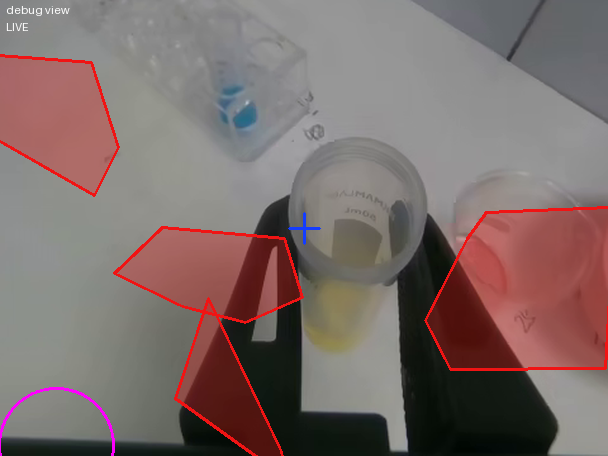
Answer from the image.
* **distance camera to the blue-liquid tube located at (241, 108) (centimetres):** 33.1
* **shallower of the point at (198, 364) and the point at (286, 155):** point at (198, 364)
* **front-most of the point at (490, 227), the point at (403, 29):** point at (490, 227)
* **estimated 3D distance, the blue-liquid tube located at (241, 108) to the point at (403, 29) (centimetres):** 21.4
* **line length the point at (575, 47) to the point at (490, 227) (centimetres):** 18.1
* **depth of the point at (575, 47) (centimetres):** 34.8
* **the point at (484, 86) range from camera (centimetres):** 39.7
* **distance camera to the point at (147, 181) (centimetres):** 36.8
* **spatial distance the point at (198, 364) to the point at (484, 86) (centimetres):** 36.1
